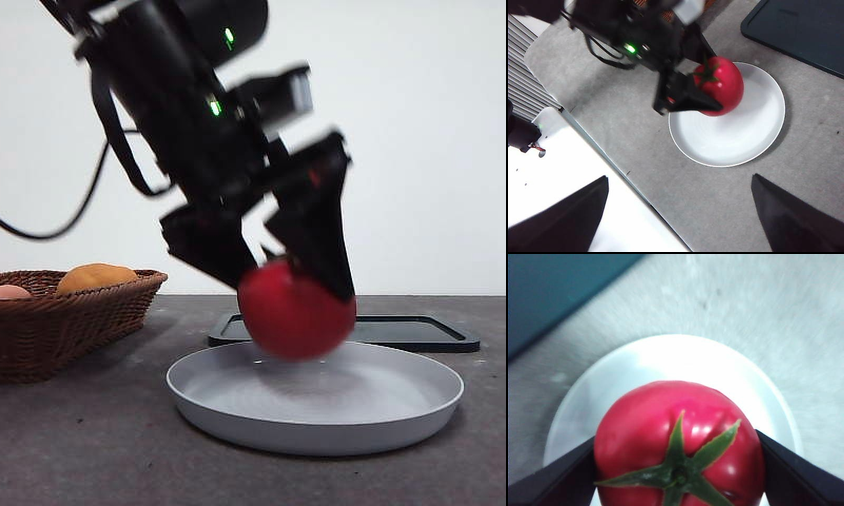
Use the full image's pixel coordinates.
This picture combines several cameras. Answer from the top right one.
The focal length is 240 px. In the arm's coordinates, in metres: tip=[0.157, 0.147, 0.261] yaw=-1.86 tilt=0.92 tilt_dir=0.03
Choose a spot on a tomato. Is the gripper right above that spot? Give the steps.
Tomato: at (721, 83)
Spot straight below the gripper: (747, 225)
Error right in the image ≈ 0.003 m
Error up in the image ≈ 0.159 m
Image right, in the arm's axes = (cos(yaw), sin(yaw)) = (cos(-1.86), sin(-1.86)) = (-0.285, -0.958)
Image up, in the arm's axes = (-sin(yaw), cos(yaw)) = (0.958, -0.285)
Move = error right × image right + error up × image up = 0.003 × (-0.285, -0.958) + 0.159 × (0.958, -0.285) = (0.151, -0.048) m
Target = tip + move = (0.157, 0.147) + (0.151, -0.048) = (0.308, 0.099) m
Length of the move = √(0.151² + (-0.048)²) = 0.158 m
Lined up (within 0.02 m)? 0.158 ≥ 0.02, so no
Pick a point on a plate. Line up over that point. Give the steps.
Plate: at (744, 136)
Spot straight below the gripper: (747, 225)
Error right in the image ≈ 0.014 m
Error up in the image ≈ 0.126 m
Image right, in the arm's axes = (cos(yaw), sin(yaw)) = (cos(-1.86), sin(-1.86)) = (-0.285, -0.958)
Image up, in the arm's axes = (-sin(yaw), cos(yaw)) = (0.958, -0.285)
Move = error right × image right + error up × image up = 0.014 × (-0.285, -0.958) + 0.126 × (0.958, -0.285) = (0.117, -0.049) m
Target = tip + move = (0.157, 0.147) + (0.117, -0.049) = (0.274, 0.098) m
Length of the move = √(0.117² + (-0.049)²) = 0.127 m
Lined up before moving (within 0.02 m)? 0.127 ≥ 0.02, so no
